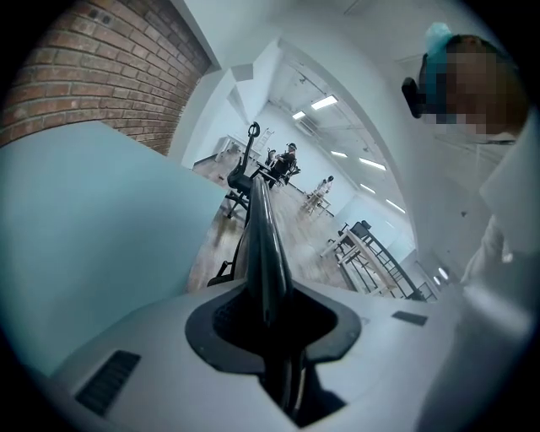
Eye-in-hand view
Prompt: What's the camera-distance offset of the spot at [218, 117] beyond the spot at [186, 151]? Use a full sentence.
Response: The depth of the spot at [218, 117] exceeds that of the spot at [186, 151] by 2.6 feet.

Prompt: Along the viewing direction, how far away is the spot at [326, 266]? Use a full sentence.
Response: The estimated depth of the spot at [326, 266] from the camera is 7.9 feet.

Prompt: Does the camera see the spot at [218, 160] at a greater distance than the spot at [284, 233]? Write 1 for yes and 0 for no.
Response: 1

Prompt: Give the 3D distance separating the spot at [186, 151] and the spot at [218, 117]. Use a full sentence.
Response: The Euclidean distance from the spot at [186, 151] to the spot at [218, 117] measures 4.5 feet.

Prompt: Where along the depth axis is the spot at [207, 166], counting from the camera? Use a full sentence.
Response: The spot at [207, 166] is at a depth of 8.6 feet.

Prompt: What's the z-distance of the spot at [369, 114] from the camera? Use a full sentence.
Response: Measured from the camera, the spot at [369, 114] is 3.9 feet away.

